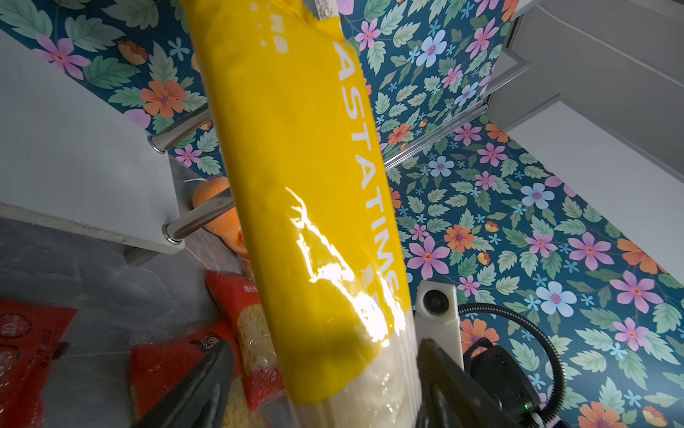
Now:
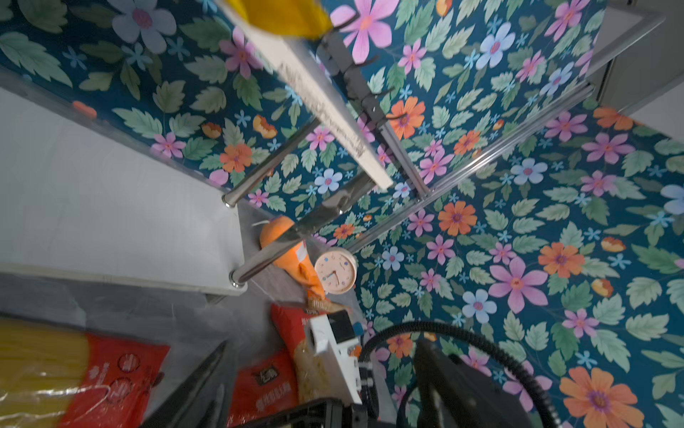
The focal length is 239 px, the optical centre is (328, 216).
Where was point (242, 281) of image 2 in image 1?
[178, 237]
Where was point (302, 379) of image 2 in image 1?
[246, 346]
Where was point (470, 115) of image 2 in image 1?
[405, 108]
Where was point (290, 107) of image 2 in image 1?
hidden
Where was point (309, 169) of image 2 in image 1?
hidden
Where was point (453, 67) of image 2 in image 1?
[399, 58]
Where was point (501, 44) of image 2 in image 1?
[436, 48]
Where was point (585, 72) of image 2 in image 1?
[483, 93]
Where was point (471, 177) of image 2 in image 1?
[398, 167]
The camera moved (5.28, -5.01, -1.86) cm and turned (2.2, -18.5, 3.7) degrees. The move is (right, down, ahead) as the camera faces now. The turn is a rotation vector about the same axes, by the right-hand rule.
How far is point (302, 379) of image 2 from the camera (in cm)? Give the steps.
Match in image 1: (246, 346)
Lens distortion: small, but non-square pixels can throw off triangulation
Depth by eye ≈ 40.4 cm
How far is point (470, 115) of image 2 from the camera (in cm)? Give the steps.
Match in image 1: (405, 108)
Lens distortion: small
With the camera's turn undone = (405, 108) rotated by (-2.2, 18.5, -3.7) degrees = (493, 93)
Parallax in x = 493 - 470 = 23 px
Pixels from centre = 493 - 328 = 165 px
Depth = (focal length · move right - pixels from centre · move ahead) / parallax = (239 · 5.28 - 165 · (-1.86)) / 23 = (1261.92 - (-306.9)) / 23 = 1568.82 / 23 = 68.2 cm
